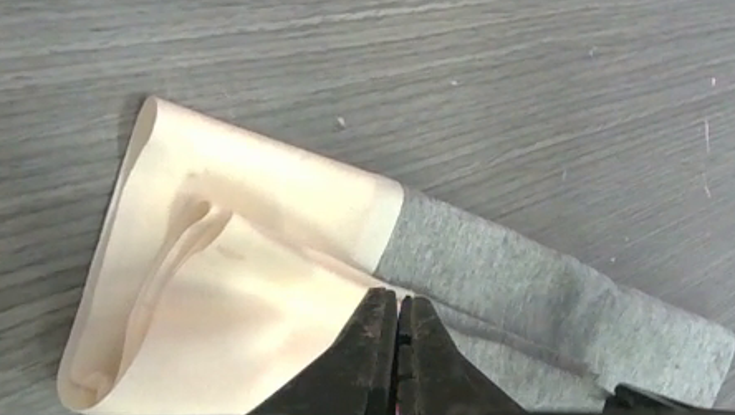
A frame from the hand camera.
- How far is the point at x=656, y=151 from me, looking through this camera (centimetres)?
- 30.0 centimetres
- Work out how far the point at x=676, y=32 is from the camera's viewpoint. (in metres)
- 0.298 metres
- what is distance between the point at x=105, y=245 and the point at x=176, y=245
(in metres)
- 0.016 metres
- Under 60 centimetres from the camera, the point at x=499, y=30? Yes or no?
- yes
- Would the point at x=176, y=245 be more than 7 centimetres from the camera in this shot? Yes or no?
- yes
